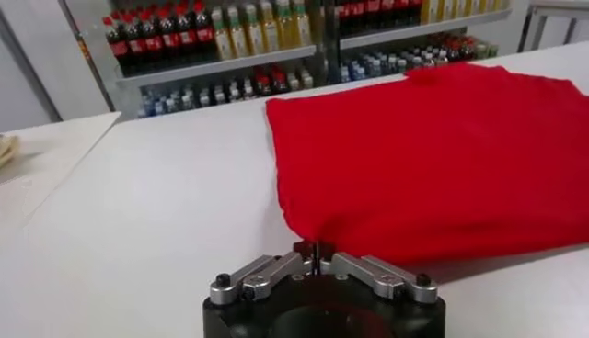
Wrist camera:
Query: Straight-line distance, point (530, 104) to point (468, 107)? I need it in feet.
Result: 0.3
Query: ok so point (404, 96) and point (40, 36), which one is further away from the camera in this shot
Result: point (40, 36)
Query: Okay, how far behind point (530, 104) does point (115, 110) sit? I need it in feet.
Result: 2.7
